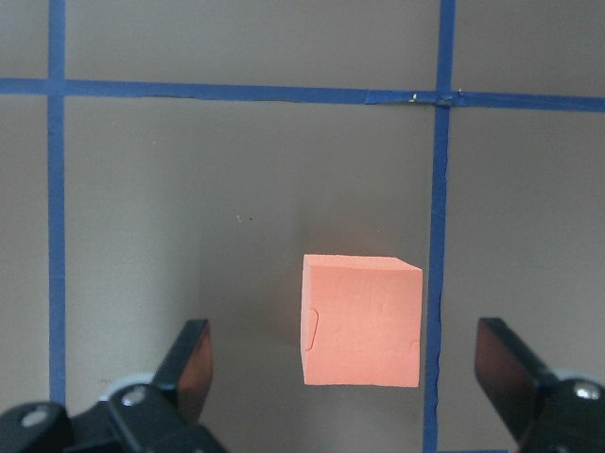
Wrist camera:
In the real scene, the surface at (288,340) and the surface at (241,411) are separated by 2.1 in, point to point.
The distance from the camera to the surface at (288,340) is 11.0 in.
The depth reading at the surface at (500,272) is 11.4 in.
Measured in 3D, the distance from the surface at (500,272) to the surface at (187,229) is 8.1 in.
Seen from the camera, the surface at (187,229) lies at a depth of 10.9 in.
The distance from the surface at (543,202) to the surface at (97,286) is 11.5 in.
